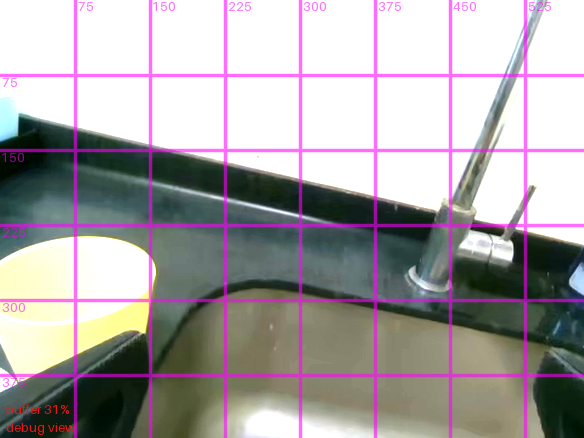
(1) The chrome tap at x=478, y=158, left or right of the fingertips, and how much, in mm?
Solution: Right by 111mm
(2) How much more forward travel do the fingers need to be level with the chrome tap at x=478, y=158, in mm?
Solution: 299mm
